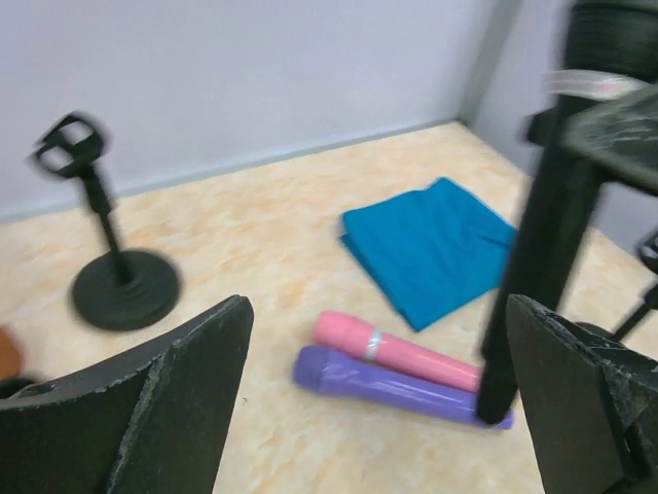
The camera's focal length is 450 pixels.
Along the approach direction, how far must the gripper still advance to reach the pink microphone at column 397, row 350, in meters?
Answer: 0.144 meters
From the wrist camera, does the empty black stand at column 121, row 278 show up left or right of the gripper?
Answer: left
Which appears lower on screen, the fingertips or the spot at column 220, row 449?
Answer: the spot at column 220, row 449
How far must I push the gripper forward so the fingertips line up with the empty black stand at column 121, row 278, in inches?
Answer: 7.9 inches
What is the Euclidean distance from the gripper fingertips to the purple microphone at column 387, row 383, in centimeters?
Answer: 32.5 centimeters
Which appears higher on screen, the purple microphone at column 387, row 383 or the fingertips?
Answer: the fingertips
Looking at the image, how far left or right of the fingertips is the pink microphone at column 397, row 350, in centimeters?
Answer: 2.0 centimeters to the right
